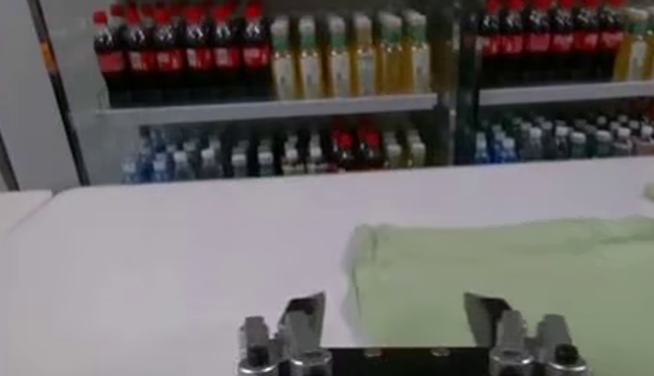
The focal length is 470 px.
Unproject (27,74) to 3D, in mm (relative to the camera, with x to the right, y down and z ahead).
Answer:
(-1084, -413, 1795)

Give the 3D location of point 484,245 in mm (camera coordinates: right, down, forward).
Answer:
(147, 53, 423)

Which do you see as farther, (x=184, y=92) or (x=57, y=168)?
(x=57, y=168)

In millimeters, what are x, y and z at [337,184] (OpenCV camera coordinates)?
(14, -4, 559)

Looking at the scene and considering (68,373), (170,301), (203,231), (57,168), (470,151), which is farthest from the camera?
(57,168)

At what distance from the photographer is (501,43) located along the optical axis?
1227 millimetres

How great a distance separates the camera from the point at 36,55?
176.8cm

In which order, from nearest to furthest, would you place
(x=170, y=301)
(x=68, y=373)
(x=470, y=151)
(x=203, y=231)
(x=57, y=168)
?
(x=68, y=373), (x=170, y=301), (x=203, y=231), (x=470, y=151), (x=57, y=168)

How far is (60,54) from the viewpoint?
1140 mm

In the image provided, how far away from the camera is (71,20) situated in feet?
3.903

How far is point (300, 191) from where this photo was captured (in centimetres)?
54.4

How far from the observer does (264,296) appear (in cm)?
38.0

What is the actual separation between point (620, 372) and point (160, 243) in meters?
0.396

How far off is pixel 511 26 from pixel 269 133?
781mm

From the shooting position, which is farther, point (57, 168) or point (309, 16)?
point (57, 168)

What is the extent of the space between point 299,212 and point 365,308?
0.553 ft

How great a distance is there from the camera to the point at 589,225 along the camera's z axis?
43.2 cm

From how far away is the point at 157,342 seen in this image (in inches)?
13.53

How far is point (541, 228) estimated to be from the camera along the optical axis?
43.7cm

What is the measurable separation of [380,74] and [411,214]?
844 mm

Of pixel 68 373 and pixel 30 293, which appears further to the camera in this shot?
pixel 30 293

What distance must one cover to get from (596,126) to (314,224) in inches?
51.41

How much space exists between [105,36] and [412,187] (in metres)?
0.990
